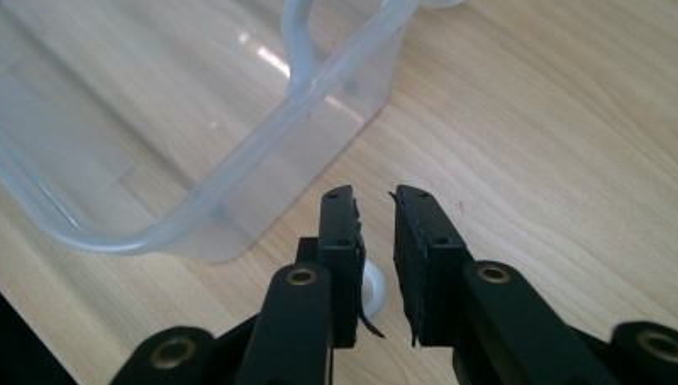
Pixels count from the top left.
Identify the one closer to the camera: the bottle at [373, 285] or the spot at pixel [348, 307].
Between the spot at pixel [348, 307] and the bottle at [373, 285], the nearer to the camera turns out to be the spot at pixel [348, 307].
The spot at pixel [326, 14] to the bottle at [373, 285], how far, in cm?
The spot at pixel [326, 14] and the bottle at [373, 285] sit about 19.3 cm from each other.
Estimate the camera's range to the spot at pixel [389, 333]. Give it in cm.
The distance from the camera to the spot at pixel [389, 333] is 20.7 cm.
Compute the depth of the spot at pixel [36, 238] in camera coordinates. Give it in cm.
The estimated depth of the spot at pixel [36, 238] from the camera is 22.5 cm.
Please report the distance between the lens and the spot at pixel [344, 128]. Give it in cm.
The spot at pixel [344, 128] has a depth from the camera of 23.9 cm.
